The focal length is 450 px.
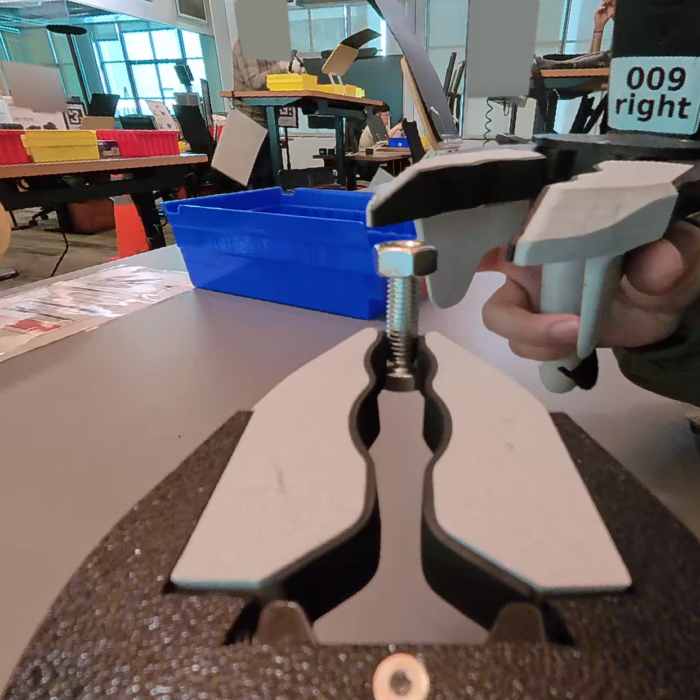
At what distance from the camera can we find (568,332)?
18.2 centimetres

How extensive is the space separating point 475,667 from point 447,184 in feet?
0.471

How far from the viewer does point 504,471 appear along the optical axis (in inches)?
3.01

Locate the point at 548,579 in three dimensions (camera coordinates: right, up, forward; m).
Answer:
(0.028, -0.032, 0.059)

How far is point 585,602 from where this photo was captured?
0.056 metres

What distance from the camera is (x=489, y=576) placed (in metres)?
0.062

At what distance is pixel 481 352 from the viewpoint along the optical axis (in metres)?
0.402

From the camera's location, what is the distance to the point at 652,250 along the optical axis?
150mm

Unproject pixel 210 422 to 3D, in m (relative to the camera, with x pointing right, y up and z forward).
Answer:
(-0.093, -0.051, 0.326)

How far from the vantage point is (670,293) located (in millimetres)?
184

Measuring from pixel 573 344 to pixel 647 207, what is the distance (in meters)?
0.083

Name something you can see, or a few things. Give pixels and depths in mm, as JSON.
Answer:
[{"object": "upright bolt", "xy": [403, 301], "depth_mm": 125}]

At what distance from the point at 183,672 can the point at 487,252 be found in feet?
0.642

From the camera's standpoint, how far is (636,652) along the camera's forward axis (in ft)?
0.162

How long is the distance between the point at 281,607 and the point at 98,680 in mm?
21
